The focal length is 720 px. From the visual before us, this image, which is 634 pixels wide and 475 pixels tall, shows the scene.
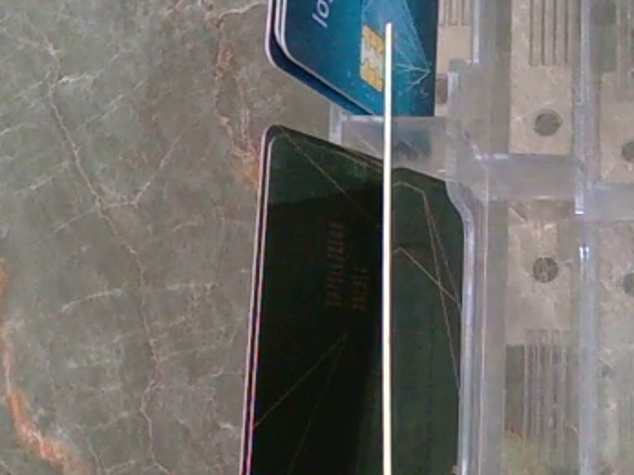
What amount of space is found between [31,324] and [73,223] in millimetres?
37

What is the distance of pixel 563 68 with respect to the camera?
0.22 m

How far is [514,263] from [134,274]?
4.90 inches

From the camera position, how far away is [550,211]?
215 mm

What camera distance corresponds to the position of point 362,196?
13.1cm

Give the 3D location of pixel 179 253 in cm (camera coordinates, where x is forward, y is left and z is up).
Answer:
(24.4, 4.5, -0.5)

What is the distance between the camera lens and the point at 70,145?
10.35 inches

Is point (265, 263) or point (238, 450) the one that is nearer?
point (265, 263)

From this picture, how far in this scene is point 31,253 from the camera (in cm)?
25.8

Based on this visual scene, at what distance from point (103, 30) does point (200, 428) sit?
145 mm

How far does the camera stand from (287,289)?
118 millimetres

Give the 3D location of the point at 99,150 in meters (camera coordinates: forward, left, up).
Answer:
(0.260, 0.074, 0.029)

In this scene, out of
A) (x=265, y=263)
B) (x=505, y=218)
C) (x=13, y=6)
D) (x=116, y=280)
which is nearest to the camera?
(x=265, y=263)

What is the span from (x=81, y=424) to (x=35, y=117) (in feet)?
0.36

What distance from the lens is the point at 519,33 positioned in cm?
22.9

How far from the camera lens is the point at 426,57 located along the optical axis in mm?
157

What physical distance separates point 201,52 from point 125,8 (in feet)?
0.12

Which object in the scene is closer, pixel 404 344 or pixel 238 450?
pixel 404 344

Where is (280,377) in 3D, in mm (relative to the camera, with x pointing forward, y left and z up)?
(115, 6, -22)

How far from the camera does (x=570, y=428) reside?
0.656ft

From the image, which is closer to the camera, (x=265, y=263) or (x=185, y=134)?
(x=265, y=263)

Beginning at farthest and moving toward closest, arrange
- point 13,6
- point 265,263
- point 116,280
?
point 13,6, point 116,280, point 265,263

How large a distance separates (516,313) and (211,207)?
10.5 centimetres
